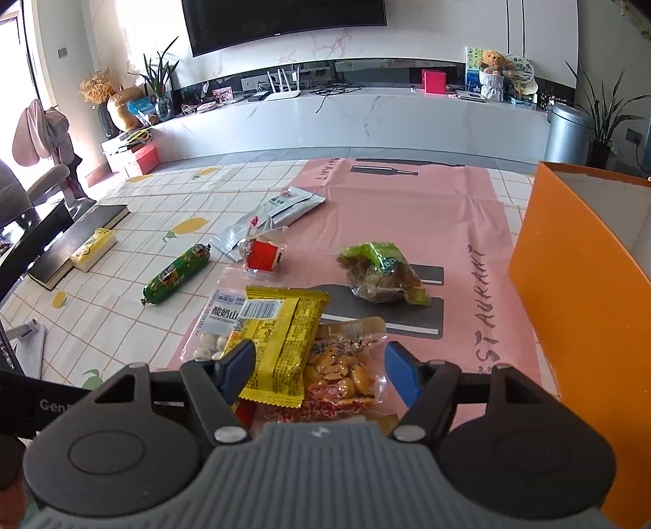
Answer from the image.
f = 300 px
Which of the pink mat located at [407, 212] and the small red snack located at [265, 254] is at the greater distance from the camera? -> the pink mat
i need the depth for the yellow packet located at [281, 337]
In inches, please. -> 7.5 in
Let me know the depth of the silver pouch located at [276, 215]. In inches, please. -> 13.7 in
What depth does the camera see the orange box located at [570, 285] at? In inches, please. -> 6.2 in
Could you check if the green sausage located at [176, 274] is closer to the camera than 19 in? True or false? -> true
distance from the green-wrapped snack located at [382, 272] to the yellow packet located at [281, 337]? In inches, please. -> 3.6 in
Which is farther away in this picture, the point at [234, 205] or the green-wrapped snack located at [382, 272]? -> the point at [234, 205]
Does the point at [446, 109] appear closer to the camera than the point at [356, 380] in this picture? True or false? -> false
